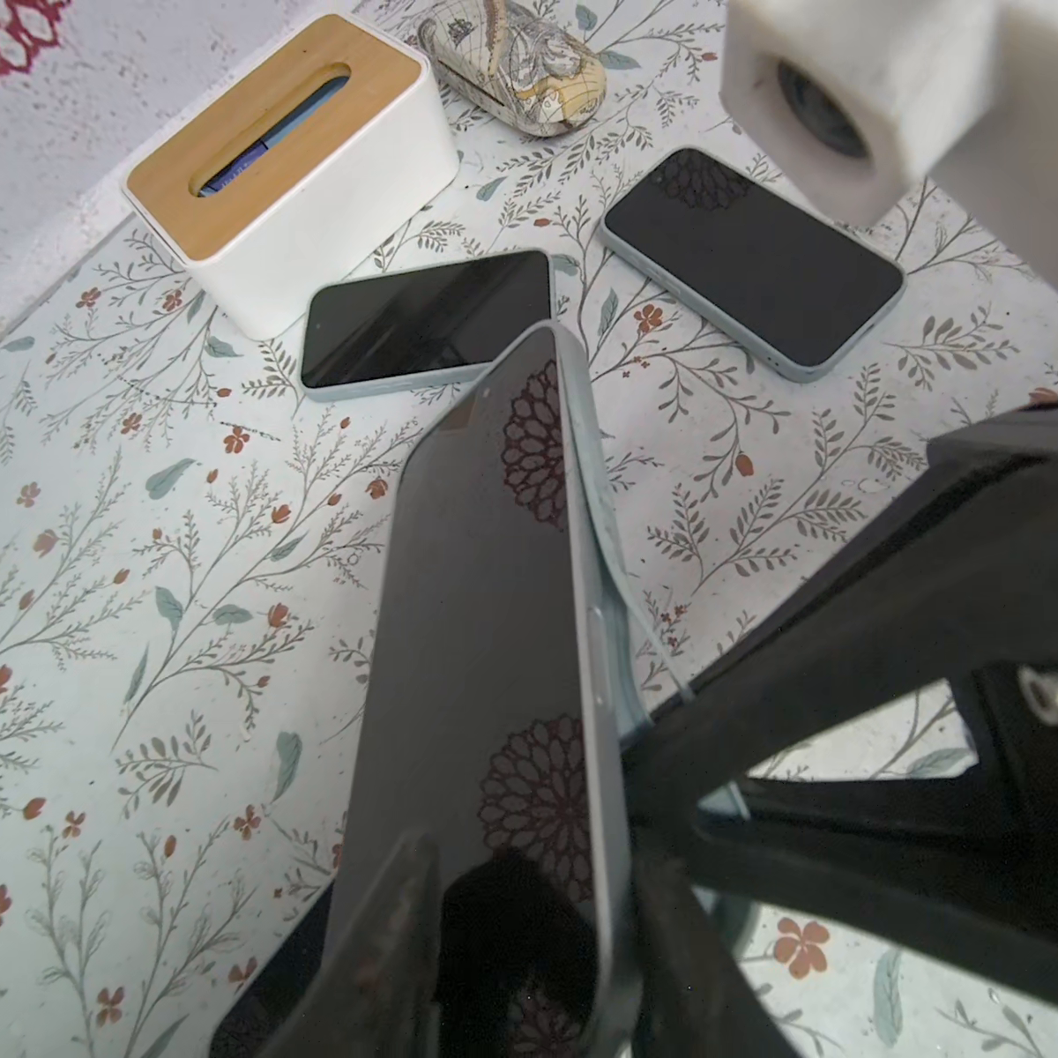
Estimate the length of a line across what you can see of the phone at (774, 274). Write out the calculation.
True span: about 15.2 cm
Edge pixels: (637, 182), (863, 335)
Span in the image = sqrt((863 - 637)^2 + (335 - 182)^2) = 273 px
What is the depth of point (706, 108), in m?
0.369
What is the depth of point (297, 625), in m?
0.292
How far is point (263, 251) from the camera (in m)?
0.333
